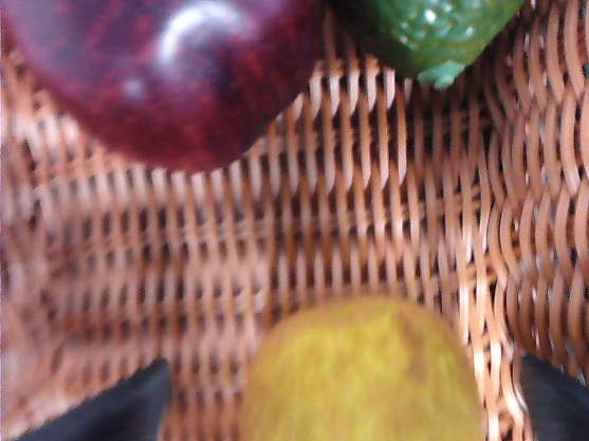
**So that the arms' paths don't cross, which object should the right-hand arm in the image handle, the golden oval fruit or the dark red fruit at 160,75?**
The golden oval fruit.

**If I'm facing the camera, should I look to my left or right of the golden oval fruit to find the dark red fruit at 160,75?**
Right.

